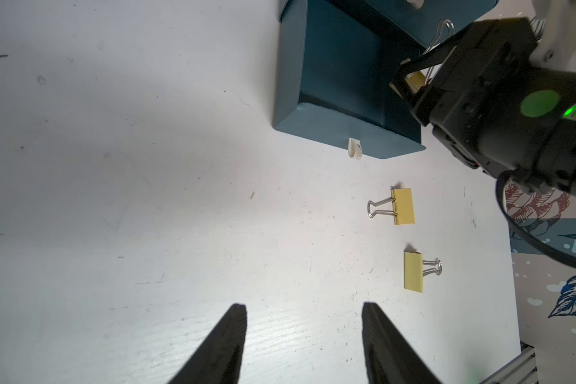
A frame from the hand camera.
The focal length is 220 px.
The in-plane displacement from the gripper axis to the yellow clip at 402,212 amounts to 147 millimeters to the right and 90 millimeters down.
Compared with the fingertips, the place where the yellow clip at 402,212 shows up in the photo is higher.
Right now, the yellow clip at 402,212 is 275 millimeters from the gripper tips.
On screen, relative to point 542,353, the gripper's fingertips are higher.
